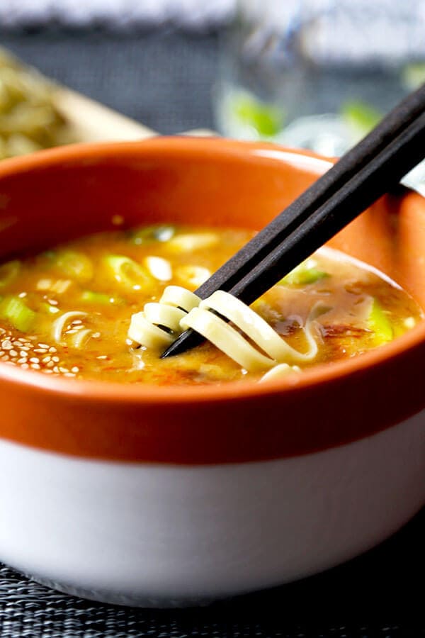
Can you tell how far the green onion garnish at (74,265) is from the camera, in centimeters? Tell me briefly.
51.5 centimeters from the camera.

